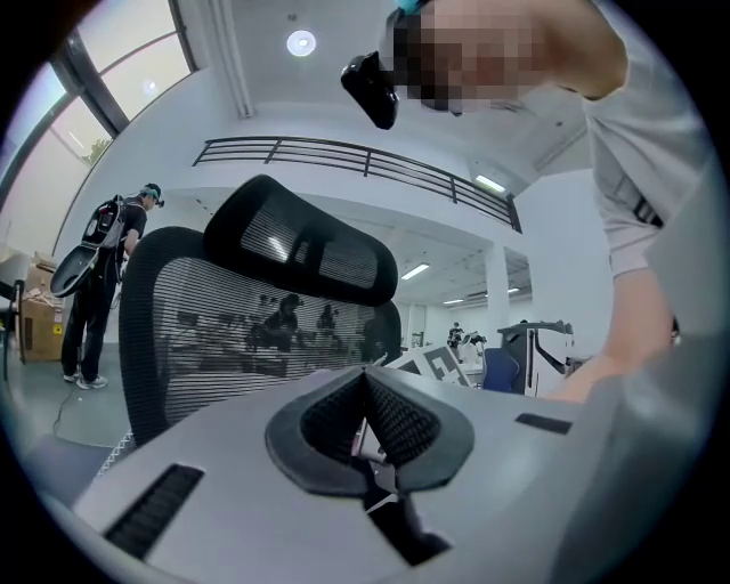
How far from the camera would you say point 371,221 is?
2.267 m

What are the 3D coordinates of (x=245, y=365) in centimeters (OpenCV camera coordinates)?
(-15.1, 9.6, 18.2)

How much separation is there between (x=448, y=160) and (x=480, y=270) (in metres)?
2.333

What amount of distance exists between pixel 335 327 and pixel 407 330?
15.165 ft

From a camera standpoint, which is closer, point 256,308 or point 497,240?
point 256,308

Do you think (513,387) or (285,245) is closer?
(285,245)

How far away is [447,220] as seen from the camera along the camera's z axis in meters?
1.922

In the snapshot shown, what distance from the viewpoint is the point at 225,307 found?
0.575ft

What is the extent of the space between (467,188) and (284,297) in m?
3.189

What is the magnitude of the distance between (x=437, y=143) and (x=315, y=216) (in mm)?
3716

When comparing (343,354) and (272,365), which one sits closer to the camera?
(272,365)

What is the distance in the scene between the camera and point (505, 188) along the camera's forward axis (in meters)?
2.875

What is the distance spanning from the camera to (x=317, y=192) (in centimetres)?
171.2

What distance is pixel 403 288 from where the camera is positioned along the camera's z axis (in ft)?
15.176

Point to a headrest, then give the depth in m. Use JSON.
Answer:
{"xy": [308, 244], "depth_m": 0.261}

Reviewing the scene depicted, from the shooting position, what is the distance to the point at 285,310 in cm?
24.2

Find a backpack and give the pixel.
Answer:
(103,226)

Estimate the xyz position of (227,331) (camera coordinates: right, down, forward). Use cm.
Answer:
(-16.7, 5.0, 17.4)

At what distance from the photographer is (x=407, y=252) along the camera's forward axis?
3246mm
